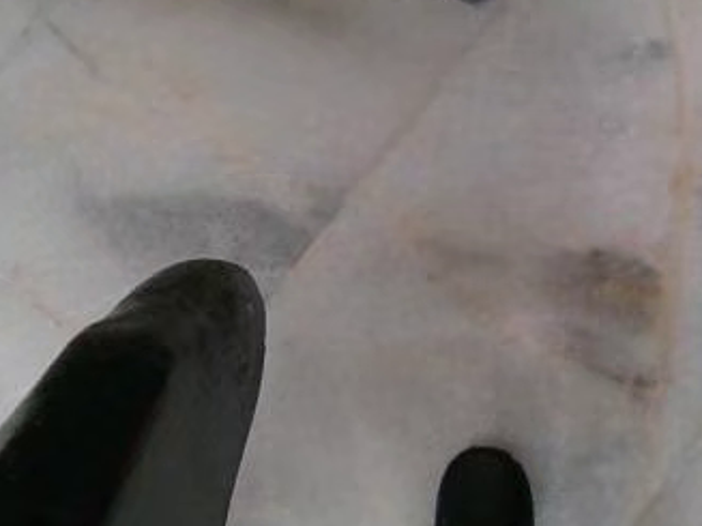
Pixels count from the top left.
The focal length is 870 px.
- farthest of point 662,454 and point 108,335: point 662,454
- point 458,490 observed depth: 24.0 in
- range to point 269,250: 27.1 in
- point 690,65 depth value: 25.5 in
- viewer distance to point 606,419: 24.6 in
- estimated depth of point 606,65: 26.0 in
